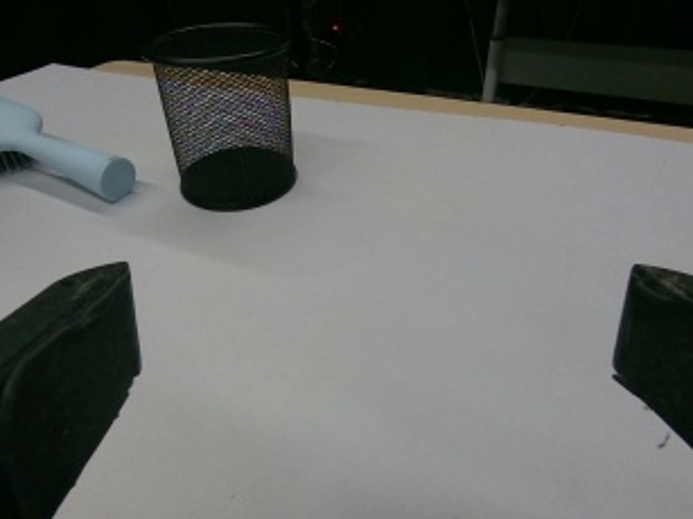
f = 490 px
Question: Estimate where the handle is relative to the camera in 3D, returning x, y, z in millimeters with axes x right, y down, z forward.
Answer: (-152, -50, 323)

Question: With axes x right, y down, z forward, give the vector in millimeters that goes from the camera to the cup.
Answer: (-61, -101, 266)

